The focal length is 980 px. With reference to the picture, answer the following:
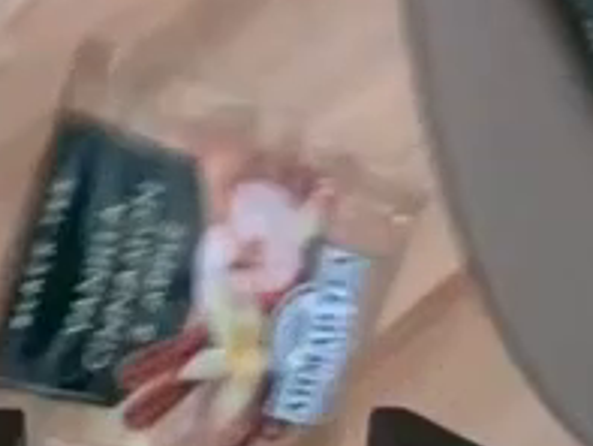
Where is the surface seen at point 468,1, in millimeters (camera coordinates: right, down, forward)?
(31, -42, 197)

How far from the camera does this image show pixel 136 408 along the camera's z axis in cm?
16.2

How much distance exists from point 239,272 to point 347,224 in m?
0.026

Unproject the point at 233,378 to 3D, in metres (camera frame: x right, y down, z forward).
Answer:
(-0.012, 0.028, 0.175)

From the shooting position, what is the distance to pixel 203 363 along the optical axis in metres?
0.170

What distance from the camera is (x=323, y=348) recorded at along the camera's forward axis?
0.186 meters

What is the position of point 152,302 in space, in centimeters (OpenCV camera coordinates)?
(-2.4, 1.3, 15.9)

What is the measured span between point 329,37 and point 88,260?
0.059 metres

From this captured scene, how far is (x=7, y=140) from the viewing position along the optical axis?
0.140 m

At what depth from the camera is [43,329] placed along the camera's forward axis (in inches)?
5.75

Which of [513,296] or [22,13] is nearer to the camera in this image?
[22,13]

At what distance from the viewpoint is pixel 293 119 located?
6.86 inches

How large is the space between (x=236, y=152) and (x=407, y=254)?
0.158ft

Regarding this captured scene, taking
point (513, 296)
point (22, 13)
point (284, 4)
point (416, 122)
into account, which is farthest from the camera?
point (513, 296)

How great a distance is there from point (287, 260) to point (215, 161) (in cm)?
2.5

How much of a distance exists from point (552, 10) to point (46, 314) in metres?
0.125

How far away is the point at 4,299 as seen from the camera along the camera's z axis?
0.144 meters

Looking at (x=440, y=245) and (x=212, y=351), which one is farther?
(x=440, y=245)

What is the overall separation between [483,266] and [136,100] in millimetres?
92

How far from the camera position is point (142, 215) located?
156 millimetres

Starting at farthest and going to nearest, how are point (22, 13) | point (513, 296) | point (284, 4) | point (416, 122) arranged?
point (513, 296)
point (416, 122)
point (284, 4)
point (22, 13)

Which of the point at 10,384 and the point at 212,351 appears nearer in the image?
the point at 10,384

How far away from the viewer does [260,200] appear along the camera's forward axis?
0.172 meters
